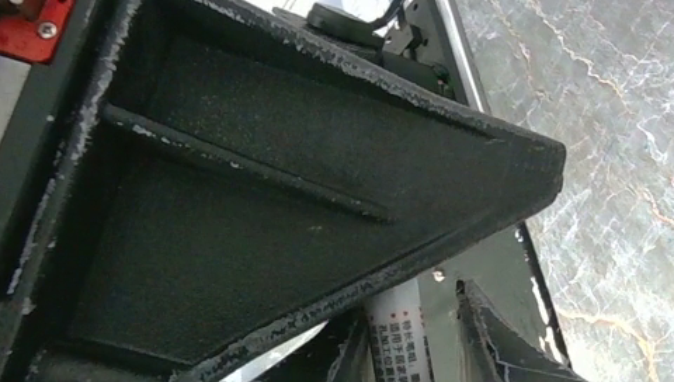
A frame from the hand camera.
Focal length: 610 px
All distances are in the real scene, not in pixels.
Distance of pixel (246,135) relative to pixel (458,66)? 37.1 centimetres
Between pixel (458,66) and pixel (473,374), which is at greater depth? pixel (458,66)
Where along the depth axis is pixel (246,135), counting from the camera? 10.8 centimetres
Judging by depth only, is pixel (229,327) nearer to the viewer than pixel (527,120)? yes
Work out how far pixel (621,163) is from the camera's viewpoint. 31.7 centimetres
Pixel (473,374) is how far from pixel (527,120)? 32.7 centimetres
